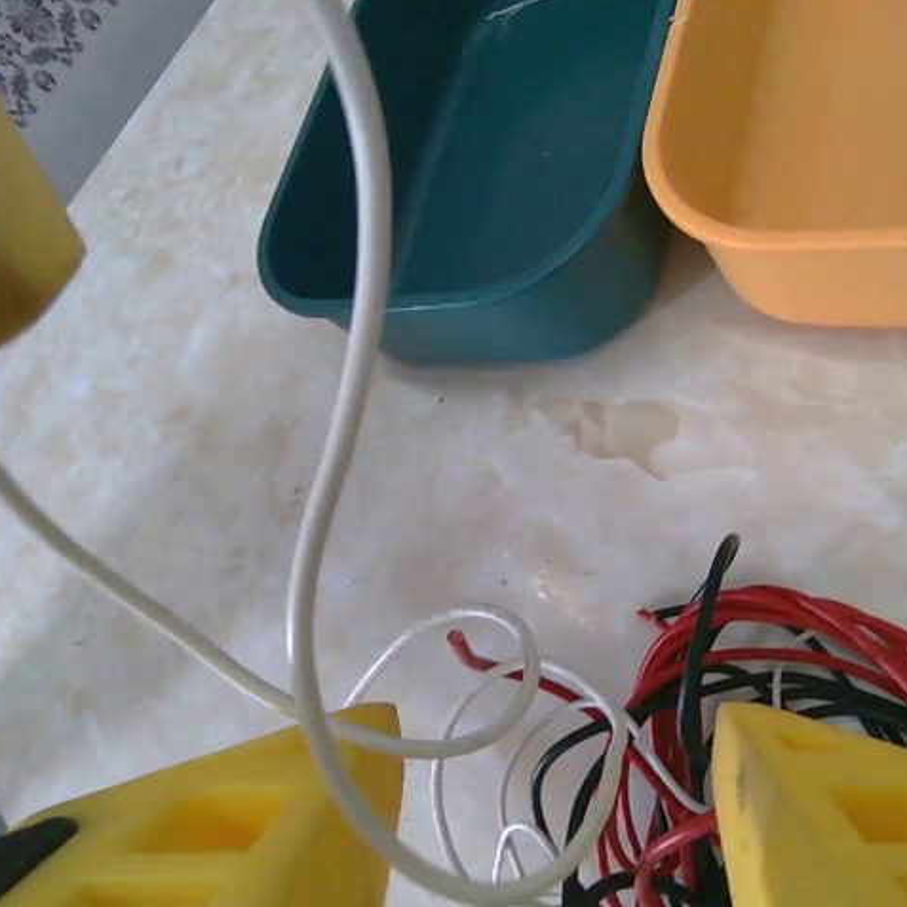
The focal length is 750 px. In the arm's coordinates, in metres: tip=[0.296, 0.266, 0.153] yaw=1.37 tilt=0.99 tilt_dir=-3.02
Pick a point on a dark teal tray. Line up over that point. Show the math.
Dark teal tray: pixel (529, 231)
Spot straight below the gripper: (780, 789)
Gap right in the image: about -0.075 m
Gap up in the image: about 0.226 m
Image right, in the arm's axes = (cos(yaw), sin(yaw)) = (cos(1.37), sin(1.37)) = (0.199, 0.980)
Image up, in the arm's axes = (-sin(yaw), cos(yaw)) = (-0.980, 0.199)
Move = gap right * image right + gap up * image up = -0.075 * (0.199, 0.980) + 0.226 * (-0.980, 0.199) = (-0.236, -0.029) m
Target = tip + move = (0.296, 0.266) + (-0.236, -0.029) = (0.060, 0.237) m
Length of the move = sqrt((-0.236)^2 + (-0.029)^2) = 0.238 m
Lined up already (within 0.02 m)? 0.238 >= 0.02, so no
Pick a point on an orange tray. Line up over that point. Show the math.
Orange tray: pixel (881, 160)
Spot straight below the gripper: (780, 789)
Gap right in the image: about 0.065 m
Gap up in the image: about 0.201 m
Image right, in the arm's axes = (cos(yaw), sin(yaw)) = (cos(1.37), sin(1.37)) = (0.199, 0.980)
Image up, in the arm's axes = (-sin(yaw), cos(yaw)) = (-0.980, 0.199)
Move = gap right * image right + gap up * image up = 0.065 * (0.199, 0.980) + 0.201 * (-0.980, 0.199) = (-0.184, 0.104) m
Target = tip + move = (0.296, 0.266) + (-0.184, 0.104) = (0.112, 0.370) m
Length of the move = sqrt((-0.184)^2 + 0.104^2) = 0.211 m
Lined up already (within 0.02 m)? 0.211 >= 0.02, so no
